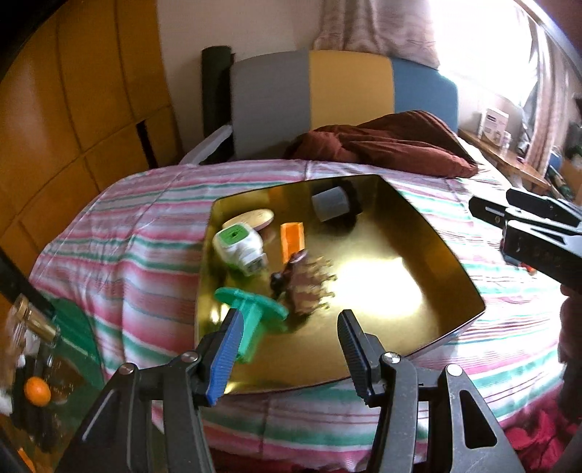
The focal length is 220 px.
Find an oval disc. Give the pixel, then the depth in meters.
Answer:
(251,218), 0.317 meters

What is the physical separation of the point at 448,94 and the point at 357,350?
1.249m

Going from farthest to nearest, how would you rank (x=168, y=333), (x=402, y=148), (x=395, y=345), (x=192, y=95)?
(x=192, y=95) → (x=402, y=148) → (x=168, y=333) → (x=395, y=345)

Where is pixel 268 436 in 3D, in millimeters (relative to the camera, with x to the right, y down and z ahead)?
(-19, 164, 151)

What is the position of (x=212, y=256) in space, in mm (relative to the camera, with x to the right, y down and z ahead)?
(-94, 2, 263)

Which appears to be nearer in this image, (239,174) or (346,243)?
(346,243)

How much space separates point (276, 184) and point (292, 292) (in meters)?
0.296

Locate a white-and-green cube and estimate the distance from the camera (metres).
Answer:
(238, 247), 0.250 metres

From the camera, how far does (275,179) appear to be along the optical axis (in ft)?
1.470

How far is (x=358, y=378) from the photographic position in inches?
2.91

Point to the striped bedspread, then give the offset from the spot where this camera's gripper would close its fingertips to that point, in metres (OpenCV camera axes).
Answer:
[146,225], offset (-0.290, -0.093, 0.254)

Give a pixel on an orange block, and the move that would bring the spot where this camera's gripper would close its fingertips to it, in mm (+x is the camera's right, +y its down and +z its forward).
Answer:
[293, 236], offset (6, -57, 153)

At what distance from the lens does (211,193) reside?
1.438 feet

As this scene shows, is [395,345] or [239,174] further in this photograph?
[239,174]

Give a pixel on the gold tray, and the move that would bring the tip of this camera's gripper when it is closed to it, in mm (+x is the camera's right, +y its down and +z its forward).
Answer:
(418, 233), offset (180, -64, 140)

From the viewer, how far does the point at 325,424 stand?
15.4 centimetres

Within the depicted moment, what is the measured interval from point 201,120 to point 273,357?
4.747 ft

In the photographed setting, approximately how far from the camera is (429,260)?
0.256 m

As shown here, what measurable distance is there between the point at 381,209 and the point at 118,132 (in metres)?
1.145

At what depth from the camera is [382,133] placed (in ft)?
1.877

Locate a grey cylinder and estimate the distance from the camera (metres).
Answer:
(330, 203), 0.314 metres

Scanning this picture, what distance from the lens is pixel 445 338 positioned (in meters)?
0.152

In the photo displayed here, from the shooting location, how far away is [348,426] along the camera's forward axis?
0.150 meters
